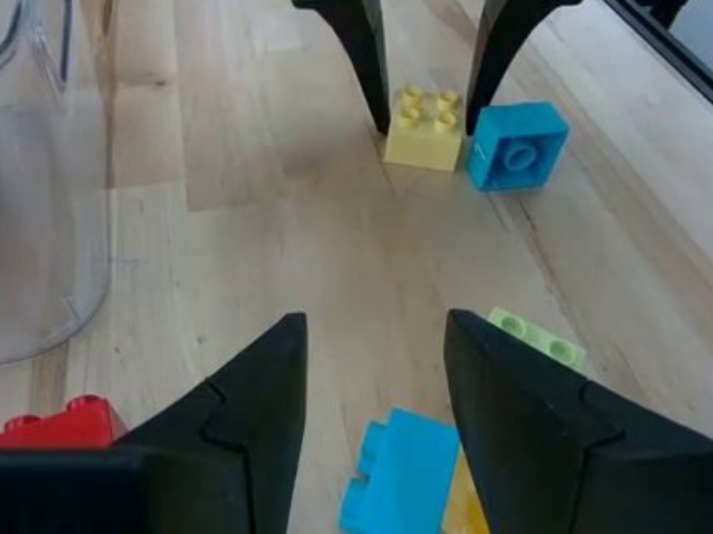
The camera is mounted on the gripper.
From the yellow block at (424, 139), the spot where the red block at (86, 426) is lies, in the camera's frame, 10 centimeters left, 9 centimeters down and 10 centimeters back.
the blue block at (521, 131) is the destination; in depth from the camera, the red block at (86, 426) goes farther
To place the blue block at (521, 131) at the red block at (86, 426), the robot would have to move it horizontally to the left in the image.
